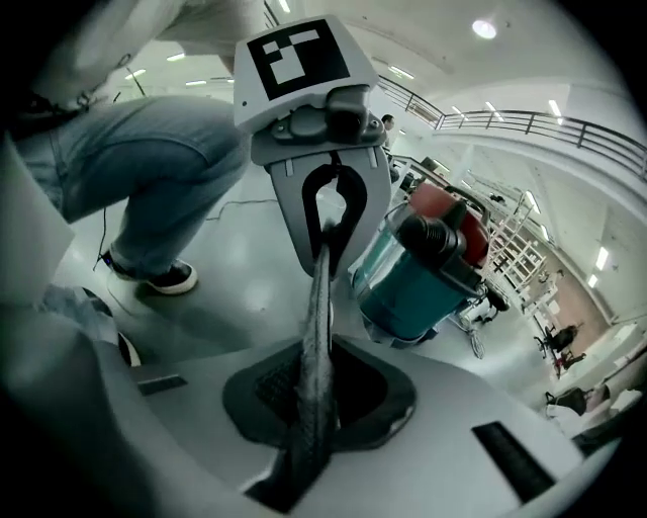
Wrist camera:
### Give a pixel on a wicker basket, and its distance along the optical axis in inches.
I can't find the wicker basket in this picture.

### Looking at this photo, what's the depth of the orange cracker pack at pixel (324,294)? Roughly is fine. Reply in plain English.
I can't see the orange cracker pack here.

### Estimate how far from the lens point (254,273) is. Roughly is fine. Reply in plain English.
Estimated at 20 in.

### At which pixel can you see the vacuum cleaner, and how far away, in inches?
(421,272), 11 in

